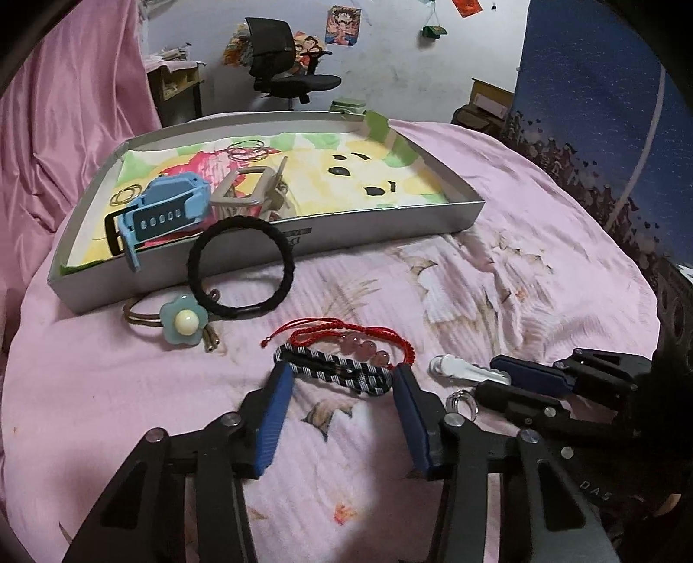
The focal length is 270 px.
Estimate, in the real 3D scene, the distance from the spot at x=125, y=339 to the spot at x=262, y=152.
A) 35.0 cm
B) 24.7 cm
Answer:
B
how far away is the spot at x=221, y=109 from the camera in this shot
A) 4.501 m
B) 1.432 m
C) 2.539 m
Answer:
B
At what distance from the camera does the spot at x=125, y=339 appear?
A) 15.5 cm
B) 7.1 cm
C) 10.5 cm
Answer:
C
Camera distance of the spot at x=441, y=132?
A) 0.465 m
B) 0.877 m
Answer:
A
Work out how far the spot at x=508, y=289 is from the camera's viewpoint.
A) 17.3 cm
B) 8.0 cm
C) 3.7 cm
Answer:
A
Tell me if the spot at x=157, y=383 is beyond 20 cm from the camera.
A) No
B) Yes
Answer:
A
